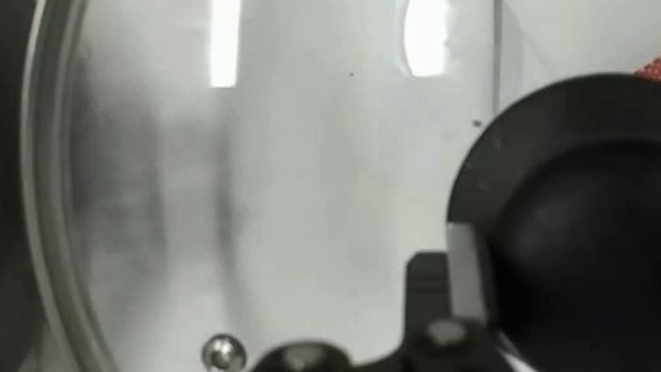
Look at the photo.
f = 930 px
**Does the gap between the lens and point (451,339) exceed 30 cm? Yes or no?**
No

**Who's closer to the camera, point (528,283) or point (372,234)?**
point (528,283)

**What distance separates point (225,265) from the camera in cm? Just the number.**
31.4

**Point (289,174) is how far from the camera in cm? Just the number.**
30.2

**What's the camera depth reading for point (4,335) in cm? Just the number.**
26.6

